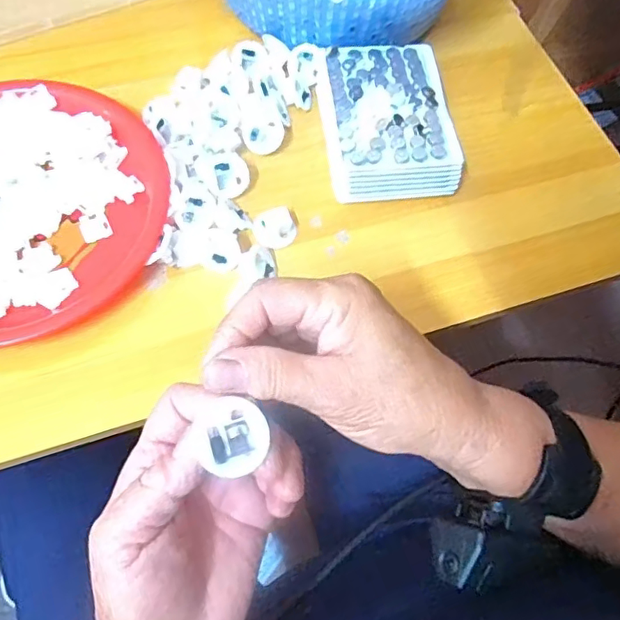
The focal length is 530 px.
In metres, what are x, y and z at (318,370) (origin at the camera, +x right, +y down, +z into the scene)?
(0.004, 0.026, 0.230)

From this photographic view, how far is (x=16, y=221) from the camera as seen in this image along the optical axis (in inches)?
15.52

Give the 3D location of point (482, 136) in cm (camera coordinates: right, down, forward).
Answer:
(15.0, -15.1, 46.3)

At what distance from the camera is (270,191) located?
0.43 m

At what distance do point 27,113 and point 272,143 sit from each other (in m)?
0.20

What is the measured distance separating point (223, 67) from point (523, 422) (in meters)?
0.38

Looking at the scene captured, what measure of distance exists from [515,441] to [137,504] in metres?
0.17

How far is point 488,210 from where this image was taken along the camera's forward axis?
44.0 centimetres

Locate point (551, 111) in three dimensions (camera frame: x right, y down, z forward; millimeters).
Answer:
(213, -175, 471)

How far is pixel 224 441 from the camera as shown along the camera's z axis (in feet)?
0.74

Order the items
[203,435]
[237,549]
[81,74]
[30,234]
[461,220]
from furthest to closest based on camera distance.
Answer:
[81,74] → [461,220] → [30,234] → [237,549] → [203,435]

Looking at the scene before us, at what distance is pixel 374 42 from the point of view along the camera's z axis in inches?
18.03

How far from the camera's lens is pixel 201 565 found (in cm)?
24.1

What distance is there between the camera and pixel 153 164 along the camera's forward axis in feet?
1.36

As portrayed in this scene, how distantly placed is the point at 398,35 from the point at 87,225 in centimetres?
30.7

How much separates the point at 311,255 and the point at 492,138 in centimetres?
19.7

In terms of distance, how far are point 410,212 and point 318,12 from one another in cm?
17.5

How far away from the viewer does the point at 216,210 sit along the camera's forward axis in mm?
396

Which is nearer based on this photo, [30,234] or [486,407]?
[486,407]

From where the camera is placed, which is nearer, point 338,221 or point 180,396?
point 180,396

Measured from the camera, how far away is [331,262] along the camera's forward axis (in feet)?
1.32

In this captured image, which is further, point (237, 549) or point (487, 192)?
point (487, 192)

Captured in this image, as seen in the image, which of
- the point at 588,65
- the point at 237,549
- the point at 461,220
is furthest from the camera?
the point at 588,65
